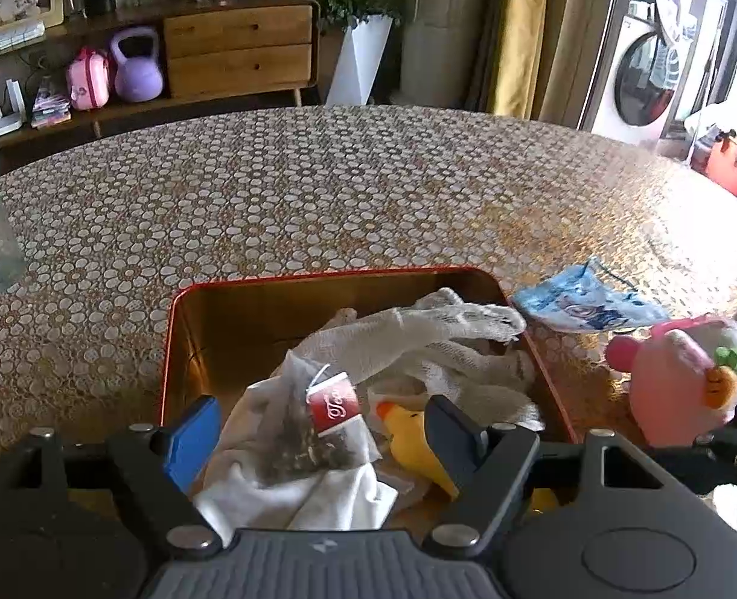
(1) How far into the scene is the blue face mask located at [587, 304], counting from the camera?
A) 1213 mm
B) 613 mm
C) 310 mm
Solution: C
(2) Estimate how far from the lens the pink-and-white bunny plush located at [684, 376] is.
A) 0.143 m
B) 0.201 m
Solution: B
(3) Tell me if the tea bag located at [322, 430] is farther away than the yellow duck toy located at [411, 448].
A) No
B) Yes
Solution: A
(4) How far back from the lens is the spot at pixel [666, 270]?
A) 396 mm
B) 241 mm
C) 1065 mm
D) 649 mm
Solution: A
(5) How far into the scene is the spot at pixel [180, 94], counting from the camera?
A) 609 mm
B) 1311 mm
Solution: B
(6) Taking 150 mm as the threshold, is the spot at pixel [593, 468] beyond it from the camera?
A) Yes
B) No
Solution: B
